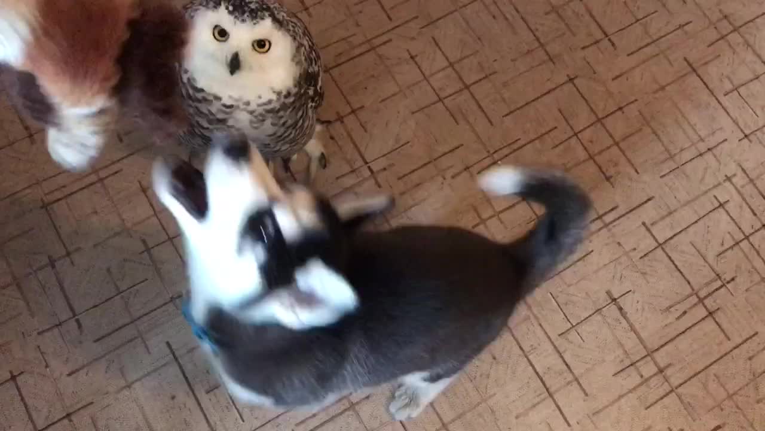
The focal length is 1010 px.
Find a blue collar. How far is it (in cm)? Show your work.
Pixel: (197, 327)
Edge pixels: (182, 305), (214, 351)
Size in the image = sqrt((214 - 182)^2 + (351 - 305)^2) = 56 px
Real size: about 6.0 cm
Depth = focal length * real size / size in the image = 1010 * 6.0 / 56 = 108.2 cm
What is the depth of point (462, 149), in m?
1.424
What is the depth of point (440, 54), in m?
1.466
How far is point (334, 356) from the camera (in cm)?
105.3
